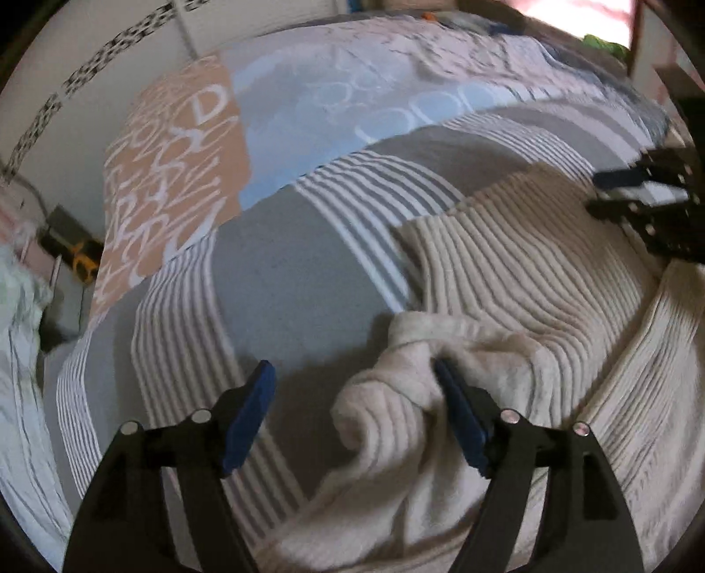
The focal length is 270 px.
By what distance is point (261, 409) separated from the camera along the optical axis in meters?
0.091

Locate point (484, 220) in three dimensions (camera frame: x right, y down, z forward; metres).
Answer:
(0.081, -0.043, 0.150)

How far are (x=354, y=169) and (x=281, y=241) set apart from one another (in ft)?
0.321

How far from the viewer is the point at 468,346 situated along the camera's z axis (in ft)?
0.366

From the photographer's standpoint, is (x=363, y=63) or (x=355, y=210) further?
(x=363, y=63)

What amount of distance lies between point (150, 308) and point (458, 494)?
0.232 metres

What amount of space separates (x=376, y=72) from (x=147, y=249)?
68.8cm

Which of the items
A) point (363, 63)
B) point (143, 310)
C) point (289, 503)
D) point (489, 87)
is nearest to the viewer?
point (289, 503)

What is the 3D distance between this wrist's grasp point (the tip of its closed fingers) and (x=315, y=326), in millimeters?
30

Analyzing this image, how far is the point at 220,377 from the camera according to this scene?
14.0 cm

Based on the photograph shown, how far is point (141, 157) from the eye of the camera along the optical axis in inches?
23.59

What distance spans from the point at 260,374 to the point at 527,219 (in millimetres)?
177

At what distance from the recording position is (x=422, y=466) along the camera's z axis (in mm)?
86

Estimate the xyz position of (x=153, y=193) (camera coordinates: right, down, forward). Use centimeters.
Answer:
(-53.4, -25.9, 54.9)

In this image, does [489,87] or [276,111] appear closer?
[489,87]

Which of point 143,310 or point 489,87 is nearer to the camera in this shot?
point 143,310

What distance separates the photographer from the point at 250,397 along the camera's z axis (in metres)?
0.084

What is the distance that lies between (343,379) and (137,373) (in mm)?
155

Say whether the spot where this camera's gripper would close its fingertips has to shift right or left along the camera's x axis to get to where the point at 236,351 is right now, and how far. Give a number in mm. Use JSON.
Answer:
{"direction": "left", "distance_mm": 67}

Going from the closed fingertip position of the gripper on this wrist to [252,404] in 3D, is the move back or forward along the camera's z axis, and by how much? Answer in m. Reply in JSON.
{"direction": "back", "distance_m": 0.046}

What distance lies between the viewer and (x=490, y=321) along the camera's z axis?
11.8 centimetres

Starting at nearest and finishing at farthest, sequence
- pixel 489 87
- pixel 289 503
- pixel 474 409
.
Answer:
1. pixel 474 409
2. pixel 289 503
3. pixel 489 87

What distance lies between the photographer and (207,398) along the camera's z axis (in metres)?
0.134

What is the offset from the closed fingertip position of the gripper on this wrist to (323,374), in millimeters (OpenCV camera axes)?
(-15, 9, 4)

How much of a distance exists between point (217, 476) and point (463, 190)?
202 millimetres

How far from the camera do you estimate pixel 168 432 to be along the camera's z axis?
6.4cm

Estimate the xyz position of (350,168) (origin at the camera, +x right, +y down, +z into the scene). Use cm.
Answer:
(-0.2, -10.9, 22.5)
